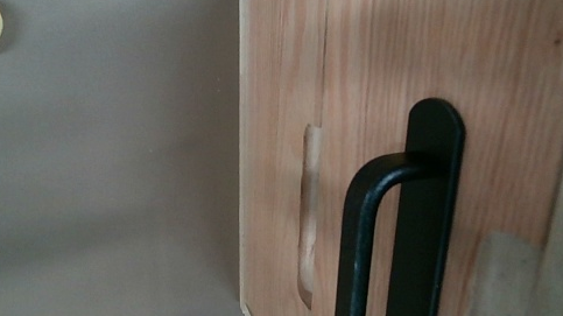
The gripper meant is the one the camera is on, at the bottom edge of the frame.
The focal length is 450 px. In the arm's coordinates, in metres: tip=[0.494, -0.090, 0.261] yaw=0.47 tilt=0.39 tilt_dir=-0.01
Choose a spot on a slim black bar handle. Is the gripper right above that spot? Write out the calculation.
Slim black bar handle: pixel (352, 300)
Spot straight below the gripper: (160, 134)
Offset right in the picture ~ 0.041 m
Offset up in the picture ~ -0.002 m
Picture right, in the arm's axes = (cos(yaw), sin(yaw)) = (cos(0.47), sin(0.47)) = (0.892, 0.453)
Picture up, in the arm's axes = (-sin(yaw), cos(yaw)) = (-0.453, 0.892)
Move = offset right * picture right + offset up * picture up = 0.041 * (0.892, 0.453) + (-0.002) * (-0.453, 0.892) = (0.037, 0.017) m
Goal = tip + move = (0.494, -0.090) + (0.037, 0.017) = (0.531, -0.073) m
Length of the move = sqrt(0.037**2 + 0.017**2) = 0.041 m
Lined up (within 0.02 m)? 0.041 >= 0.02, so no
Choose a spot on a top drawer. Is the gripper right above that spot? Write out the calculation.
Top drawer: pixel (485, 90)
Spot straight below the gripper: (160, 134)
Offset right in the picture ~ 0.075 m
Offset up in the picture ~ 0.079 m
Picture right, in the arm's axes = (cos(yaw), sin(yaw)) = (cos(0.47), sin(0.47)) = (0.892, 0.453)
Picture up, in the arm's axes = (-sin(yaw), cos(yaw)) = (-0.453, 0.892)
Move = offset right * picture right + offset up * picture up = 0.075 * (0.892, 0.453) + 0.079 * (-0.453, 0.892) = (0.031, 0.104) m
Goal = tip + move = (0.494, -0.090) + (0.031, 0.104) = (0.525, 0.014) m
Length of the move = sqrt(0.031**2 + 0.104**2) = 0.109 m
Lined up (within 0.02 m)? 0.109 >= 0.02, so no
